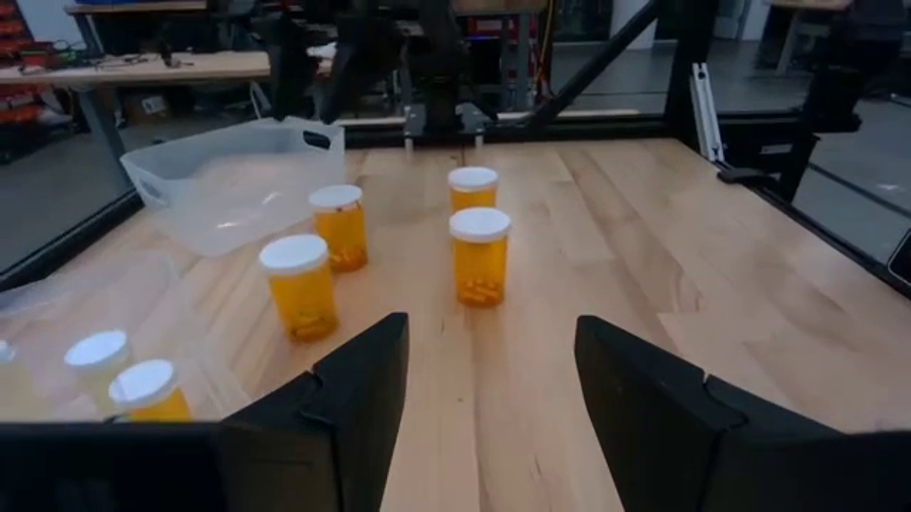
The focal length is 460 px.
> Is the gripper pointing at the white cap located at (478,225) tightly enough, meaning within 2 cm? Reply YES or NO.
NO
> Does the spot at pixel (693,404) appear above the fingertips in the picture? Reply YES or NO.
NO.
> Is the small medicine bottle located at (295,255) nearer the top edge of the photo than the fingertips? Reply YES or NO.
YES.
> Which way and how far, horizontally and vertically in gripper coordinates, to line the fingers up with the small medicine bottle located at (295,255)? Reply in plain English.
Shift 11.9 cm to the left and 4.5 cm down.
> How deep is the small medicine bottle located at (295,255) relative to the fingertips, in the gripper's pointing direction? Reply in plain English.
19.0 cm in the pointing direction.
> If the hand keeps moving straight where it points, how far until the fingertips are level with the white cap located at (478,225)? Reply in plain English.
Roughly 22.4 cm.
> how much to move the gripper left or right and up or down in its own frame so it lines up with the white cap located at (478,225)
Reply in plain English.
To line the gripper up with the white cap located at (478,225) in its own frame, it should move 0.3 cm to the right and 3.4 cm down.
